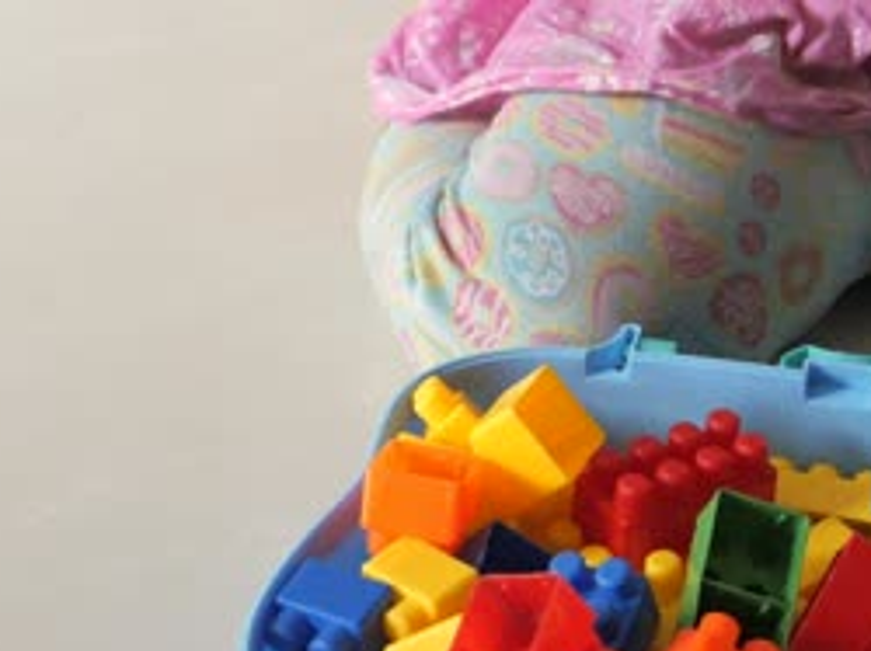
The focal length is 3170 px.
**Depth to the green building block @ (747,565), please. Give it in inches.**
34.1 in

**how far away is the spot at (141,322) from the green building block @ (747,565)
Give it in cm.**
28.9 cm

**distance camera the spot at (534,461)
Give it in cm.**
89.0 cm

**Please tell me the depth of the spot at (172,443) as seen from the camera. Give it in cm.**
100.1 cm

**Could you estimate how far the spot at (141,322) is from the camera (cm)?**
105.8 cm

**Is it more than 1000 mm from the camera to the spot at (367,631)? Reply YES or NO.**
NO

